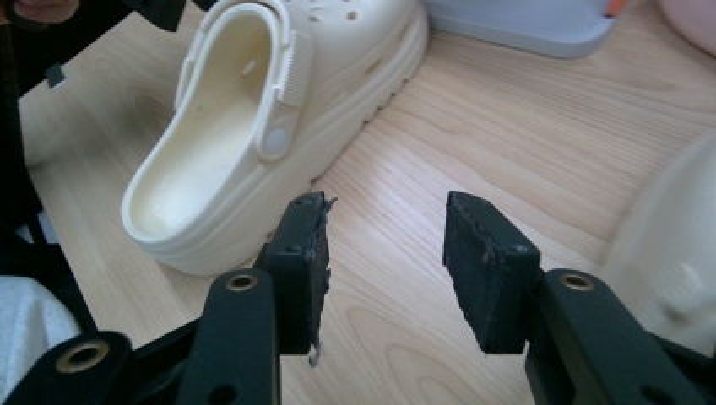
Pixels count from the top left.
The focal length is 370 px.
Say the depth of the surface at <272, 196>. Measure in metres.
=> approximately 0.226 metres
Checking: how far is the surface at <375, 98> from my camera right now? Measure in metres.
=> approximately 0.261 metres
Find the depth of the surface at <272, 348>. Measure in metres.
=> approximately 0.055 metres
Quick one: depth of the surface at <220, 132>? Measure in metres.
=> approximately 0.262 metres
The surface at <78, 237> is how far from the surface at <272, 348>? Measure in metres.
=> approximately 0.323 metres
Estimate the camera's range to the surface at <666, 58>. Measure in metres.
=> approximately 0.229 metres
